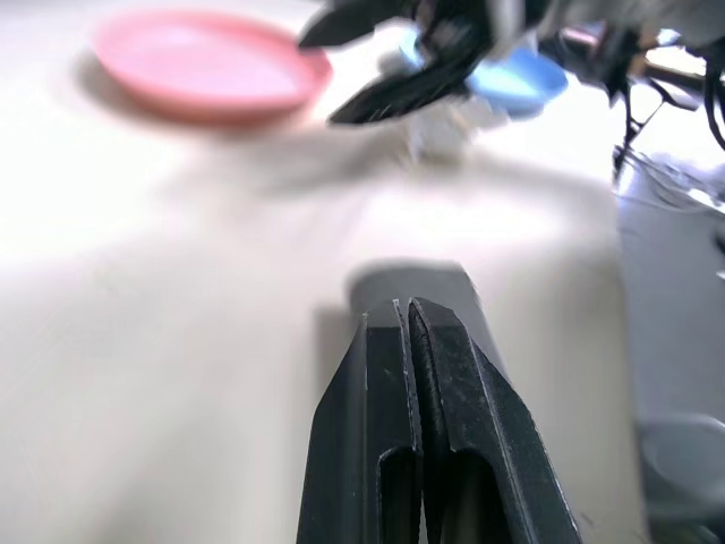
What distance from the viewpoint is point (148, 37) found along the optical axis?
1.291ft

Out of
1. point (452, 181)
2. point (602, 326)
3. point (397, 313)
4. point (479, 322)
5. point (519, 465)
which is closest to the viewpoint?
point (519, 465)

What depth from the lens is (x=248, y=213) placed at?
262 millimetres

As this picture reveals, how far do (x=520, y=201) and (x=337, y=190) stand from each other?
0.138 metres

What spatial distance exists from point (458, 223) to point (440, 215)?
1.3 centimetres

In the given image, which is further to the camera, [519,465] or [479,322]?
[479,322]

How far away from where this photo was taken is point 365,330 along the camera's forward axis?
78 millimetres

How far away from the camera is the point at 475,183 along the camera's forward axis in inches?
13.29

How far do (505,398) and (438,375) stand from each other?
1.0 centimetres

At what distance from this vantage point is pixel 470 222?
0.298 m

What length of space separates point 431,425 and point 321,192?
24.5 centimetres

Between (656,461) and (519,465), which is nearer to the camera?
(519,465)

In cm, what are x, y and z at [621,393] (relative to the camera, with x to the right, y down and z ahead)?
(12.5, 5.9, 21.5)

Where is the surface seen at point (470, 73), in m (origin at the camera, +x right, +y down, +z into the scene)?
(0.061, -0.113, 0.252)

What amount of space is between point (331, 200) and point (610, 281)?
18.3cm

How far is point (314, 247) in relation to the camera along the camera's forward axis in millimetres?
250

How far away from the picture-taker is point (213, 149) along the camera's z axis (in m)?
0.308

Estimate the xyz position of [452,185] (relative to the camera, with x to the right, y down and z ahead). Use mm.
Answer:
(65, -64, 328)

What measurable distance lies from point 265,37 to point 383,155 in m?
0.210

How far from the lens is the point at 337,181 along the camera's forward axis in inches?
12.01

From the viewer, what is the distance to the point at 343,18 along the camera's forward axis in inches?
10.76

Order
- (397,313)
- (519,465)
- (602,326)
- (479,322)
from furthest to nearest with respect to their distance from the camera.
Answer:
(602,326) → (479,322) → (397,313) → (519,465)

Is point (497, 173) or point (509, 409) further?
point (497, 173)
